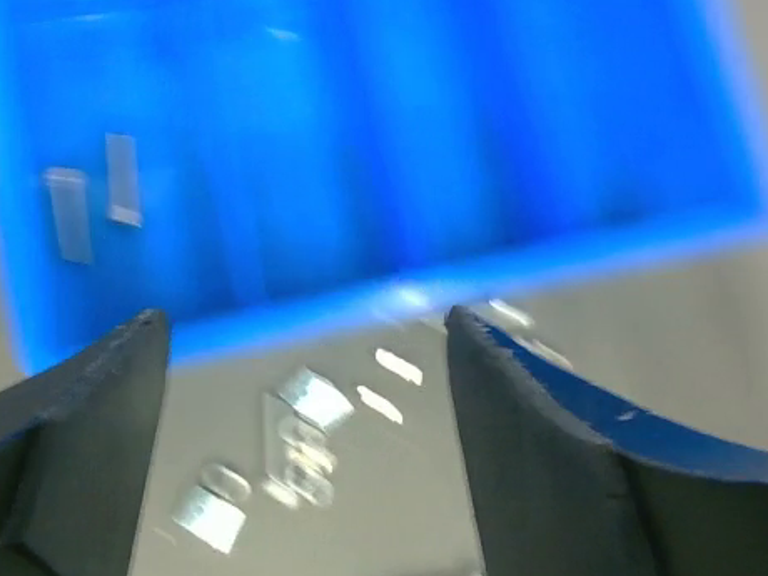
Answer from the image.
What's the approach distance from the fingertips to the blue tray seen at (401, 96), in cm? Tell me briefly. The blue tray seen at (401, 96) is 22.0 cm ahead.
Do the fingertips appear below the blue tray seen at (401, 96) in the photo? Yes.
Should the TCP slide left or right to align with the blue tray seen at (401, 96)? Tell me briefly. I'd say right.
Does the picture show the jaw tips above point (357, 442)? Yes.
